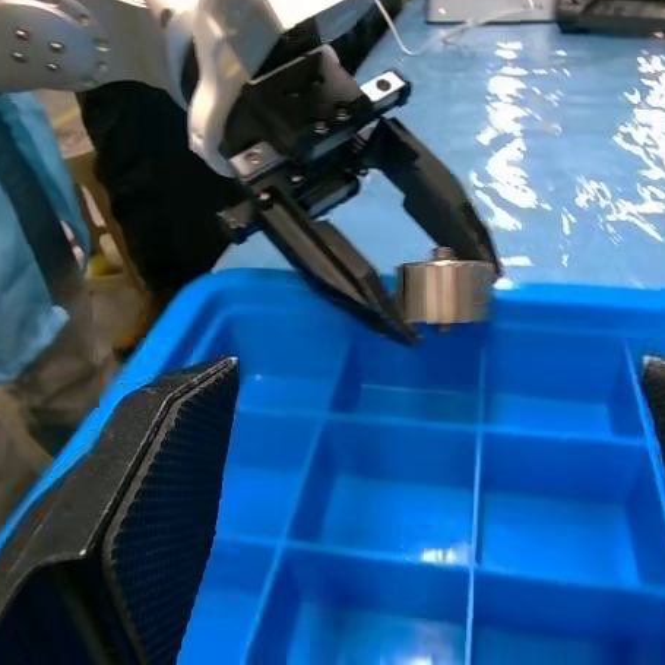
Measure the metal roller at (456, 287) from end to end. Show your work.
Actual size ≈ 3.4 cm
Edge pixels: (398, 287), (491, 287)
Size in the image = 491 - 398 = 93 px
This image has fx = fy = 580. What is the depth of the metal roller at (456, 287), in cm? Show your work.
Depth = focal length × actual size / size in the image = 580 × 3.4 / 93 = 21.2 cm
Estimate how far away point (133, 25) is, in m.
0.217
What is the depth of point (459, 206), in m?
0.225
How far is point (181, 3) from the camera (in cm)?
20.6
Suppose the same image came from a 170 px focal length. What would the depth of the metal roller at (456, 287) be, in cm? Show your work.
Depth = focal length × actual size / size in the image = 170 × 3.4 / 93 = 6.2 cm
